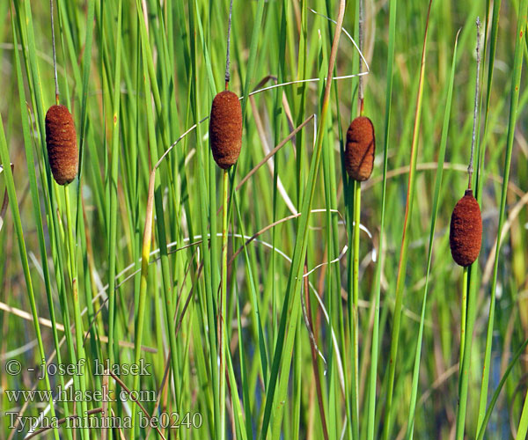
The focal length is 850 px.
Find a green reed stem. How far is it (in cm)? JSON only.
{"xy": [463, 312], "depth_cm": 40.7}
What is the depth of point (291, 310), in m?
0.401
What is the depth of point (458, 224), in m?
0.394
